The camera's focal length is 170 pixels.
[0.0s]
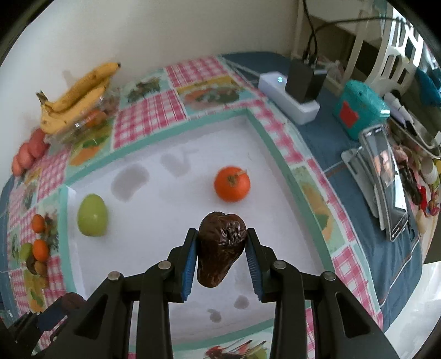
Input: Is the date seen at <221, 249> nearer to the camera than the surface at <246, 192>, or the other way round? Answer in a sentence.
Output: The nearer to the camera, of the surface at <246, 192> and the date seen at <221, 249>, is the date seen at <221, 249>.
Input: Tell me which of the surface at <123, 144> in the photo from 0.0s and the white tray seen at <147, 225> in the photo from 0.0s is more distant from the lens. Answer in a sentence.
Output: Of the surface at <123, 144> in the photo from 0.0s and the white tray seen at <147, 225> in the photo from 0.0s, the more remote from the camera is the surface at <123, 144> in the photo from 0.0s.
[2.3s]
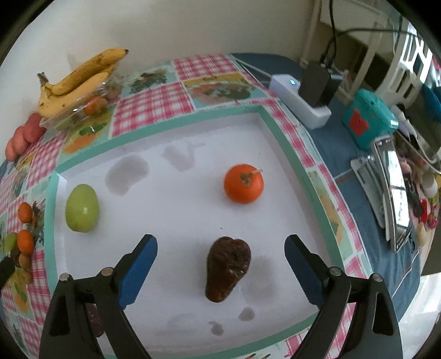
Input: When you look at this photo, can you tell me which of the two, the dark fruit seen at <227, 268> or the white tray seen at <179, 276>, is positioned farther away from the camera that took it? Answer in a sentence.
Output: In terms of distance to the camera, between the dark fruit seen at <227, 268> and the white tray seen at <179, 276> the larger belongs to the white tray.
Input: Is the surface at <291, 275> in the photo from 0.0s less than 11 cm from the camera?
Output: Yes
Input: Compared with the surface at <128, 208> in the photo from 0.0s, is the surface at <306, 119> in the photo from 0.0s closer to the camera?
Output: No
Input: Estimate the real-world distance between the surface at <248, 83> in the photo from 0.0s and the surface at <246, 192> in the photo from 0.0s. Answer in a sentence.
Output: The direct distance between the surface at <248, 83> in the photo from 0.0s and the surface at <246, 192> in the photo from 0.0s works out to 23.7 cm.
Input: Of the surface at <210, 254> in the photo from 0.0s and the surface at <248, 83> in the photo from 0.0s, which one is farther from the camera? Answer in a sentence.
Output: Between the surface at <248, 83> in the photo from 0.0s and the surface at <210, 254> in the photo from 0.0s, the greater distance from the camera belongs to the surface at <248, 83> in the photo from 0.0s.
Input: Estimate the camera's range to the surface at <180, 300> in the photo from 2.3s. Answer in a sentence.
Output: Relative to the camera, the surface at <180, 300> in the photo from 2.3s sits at a depth of 12.3 cm.
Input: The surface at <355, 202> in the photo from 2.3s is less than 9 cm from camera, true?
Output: No
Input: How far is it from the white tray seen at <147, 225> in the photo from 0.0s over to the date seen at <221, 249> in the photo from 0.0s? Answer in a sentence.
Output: From the white tray seen at <147, 225> in the photo from 0.0s to the date seen at <221, 249> in the photo from 0.0s it is 11.2 cm.
